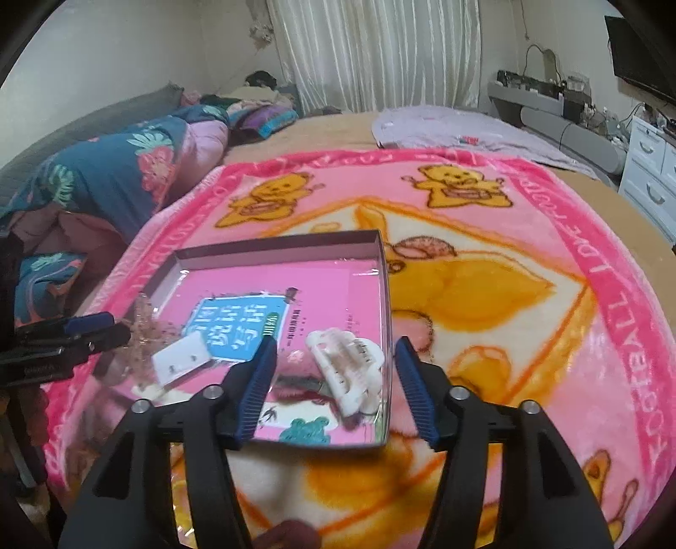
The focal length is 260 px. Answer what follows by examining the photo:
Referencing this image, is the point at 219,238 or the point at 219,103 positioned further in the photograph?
the point at 219,103

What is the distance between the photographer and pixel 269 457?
15.4cm

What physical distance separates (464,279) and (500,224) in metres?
0.15

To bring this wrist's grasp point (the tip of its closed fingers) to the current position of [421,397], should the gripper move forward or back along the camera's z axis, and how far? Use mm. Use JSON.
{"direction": "back", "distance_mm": 49}

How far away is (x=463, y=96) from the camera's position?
1927 mm

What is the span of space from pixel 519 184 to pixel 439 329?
42.3cm

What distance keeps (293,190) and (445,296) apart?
38.0 centimetres

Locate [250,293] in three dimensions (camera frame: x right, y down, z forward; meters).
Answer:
(-0.098, 0.019, 0.289)

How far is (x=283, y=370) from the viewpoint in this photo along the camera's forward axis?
176 mm

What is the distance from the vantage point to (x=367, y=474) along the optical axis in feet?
0.46

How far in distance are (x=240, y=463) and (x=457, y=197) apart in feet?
1.55

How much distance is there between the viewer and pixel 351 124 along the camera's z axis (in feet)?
3.44

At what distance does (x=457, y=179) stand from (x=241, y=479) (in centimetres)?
56.1

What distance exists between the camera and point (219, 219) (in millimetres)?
465

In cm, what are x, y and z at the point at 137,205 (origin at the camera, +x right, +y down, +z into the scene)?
(-43.3, -15.8, 43.1)

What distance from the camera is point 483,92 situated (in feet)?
6.11

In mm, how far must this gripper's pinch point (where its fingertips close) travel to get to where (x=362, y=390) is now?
52

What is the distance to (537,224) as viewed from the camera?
1.021 ft

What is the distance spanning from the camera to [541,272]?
243 mm

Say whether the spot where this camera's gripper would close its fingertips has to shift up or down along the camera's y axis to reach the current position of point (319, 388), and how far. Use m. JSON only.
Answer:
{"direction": "down", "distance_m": 0.046}

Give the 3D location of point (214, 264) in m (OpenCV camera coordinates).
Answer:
(-0.172, -0.018, 0.341)

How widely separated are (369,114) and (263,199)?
1134 millimetres

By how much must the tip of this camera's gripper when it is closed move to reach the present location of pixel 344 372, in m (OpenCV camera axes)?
(0.005, 0.028, 0.038)

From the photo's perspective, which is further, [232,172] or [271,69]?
[271,69]

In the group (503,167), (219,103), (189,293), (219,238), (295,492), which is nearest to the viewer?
(295,492)

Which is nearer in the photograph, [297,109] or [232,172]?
[232,172]

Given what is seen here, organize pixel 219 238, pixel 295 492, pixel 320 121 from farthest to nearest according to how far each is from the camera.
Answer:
1. pixel 320 121
2. pixel 219 238
3. pixel 295 492
